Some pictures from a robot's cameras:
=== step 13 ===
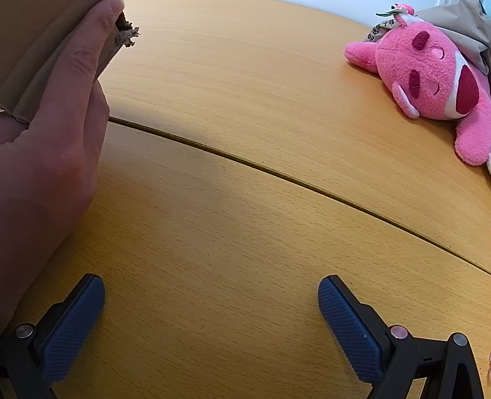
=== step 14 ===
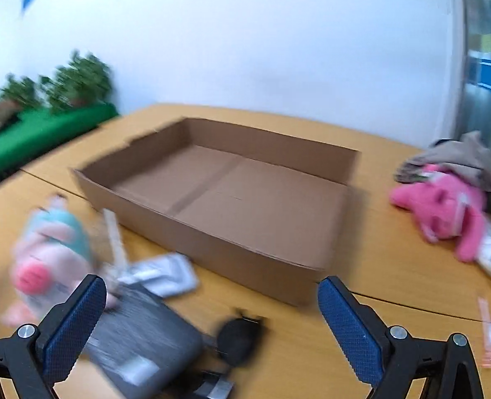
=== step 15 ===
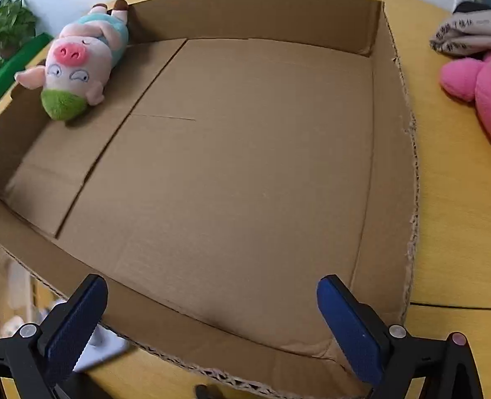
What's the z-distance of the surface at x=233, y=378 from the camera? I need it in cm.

9.3

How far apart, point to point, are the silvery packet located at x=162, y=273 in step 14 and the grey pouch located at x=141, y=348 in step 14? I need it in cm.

11.3

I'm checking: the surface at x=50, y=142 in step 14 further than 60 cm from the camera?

Yep.

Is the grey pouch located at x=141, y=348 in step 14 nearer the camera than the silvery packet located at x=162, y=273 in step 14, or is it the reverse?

grey pouch

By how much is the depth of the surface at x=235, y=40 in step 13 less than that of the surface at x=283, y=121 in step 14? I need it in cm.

62.9

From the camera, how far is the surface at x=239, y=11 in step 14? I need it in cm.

82.9

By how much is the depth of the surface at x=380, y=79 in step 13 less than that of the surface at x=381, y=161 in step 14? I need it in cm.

38.0

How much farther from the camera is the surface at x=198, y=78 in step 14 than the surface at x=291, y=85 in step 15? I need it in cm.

79.3

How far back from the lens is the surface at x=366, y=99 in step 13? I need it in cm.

24.2

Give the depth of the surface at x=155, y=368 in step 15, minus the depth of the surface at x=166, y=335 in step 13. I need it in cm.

5.4

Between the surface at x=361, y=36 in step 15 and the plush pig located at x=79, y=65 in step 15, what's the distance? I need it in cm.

35.6

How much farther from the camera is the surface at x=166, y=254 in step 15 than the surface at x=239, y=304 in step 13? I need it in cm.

7.9

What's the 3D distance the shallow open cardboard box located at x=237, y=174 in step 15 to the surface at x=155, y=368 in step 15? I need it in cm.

16.8

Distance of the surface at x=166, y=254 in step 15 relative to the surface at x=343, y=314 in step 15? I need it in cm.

14.2

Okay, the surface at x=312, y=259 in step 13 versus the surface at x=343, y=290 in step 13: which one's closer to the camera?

surface at x=343, y=290 in step 13

